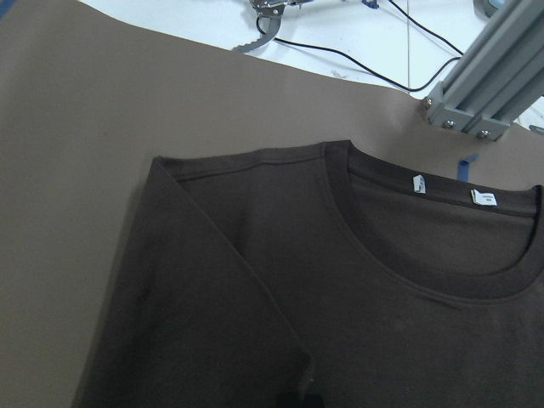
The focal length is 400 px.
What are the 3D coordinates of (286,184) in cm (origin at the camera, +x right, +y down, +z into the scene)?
(1.1, -1.6, 29.2)

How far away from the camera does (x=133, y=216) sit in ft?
0.851

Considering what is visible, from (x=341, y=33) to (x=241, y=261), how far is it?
0.418 meters

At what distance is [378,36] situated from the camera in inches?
21.98

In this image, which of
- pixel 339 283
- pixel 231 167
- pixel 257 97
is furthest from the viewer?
pixel 257 97

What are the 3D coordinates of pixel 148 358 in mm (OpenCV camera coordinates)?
(-68, 84, 218)

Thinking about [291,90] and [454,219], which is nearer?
[454,219]

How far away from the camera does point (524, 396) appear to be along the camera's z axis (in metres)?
0.251

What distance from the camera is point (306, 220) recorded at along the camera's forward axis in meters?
0.282

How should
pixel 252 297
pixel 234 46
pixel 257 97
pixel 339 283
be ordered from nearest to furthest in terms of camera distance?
pixel 252 297 < pixel 339 283 < pixel 257 97 < pixel 234 46

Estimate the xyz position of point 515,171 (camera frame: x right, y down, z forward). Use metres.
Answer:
(0.210, -0.030, 0.342)

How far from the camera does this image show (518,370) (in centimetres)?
25.8

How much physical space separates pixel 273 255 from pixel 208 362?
0.260ft

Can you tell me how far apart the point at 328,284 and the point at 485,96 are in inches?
7.70

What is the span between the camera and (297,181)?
0.968ft

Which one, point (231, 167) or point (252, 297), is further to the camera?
point (231, 167)

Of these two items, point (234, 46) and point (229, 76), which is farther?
point (234, 46)

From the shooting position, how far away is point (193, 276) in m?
0.240

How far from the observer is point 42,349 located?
21.5 cm

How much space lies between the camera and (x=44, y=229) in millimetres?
245

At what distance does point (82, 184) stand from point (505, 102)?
0.322 meters

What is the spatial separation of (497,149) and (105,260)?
0.330 m

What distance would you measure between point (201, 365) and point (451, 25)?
0.617 meters
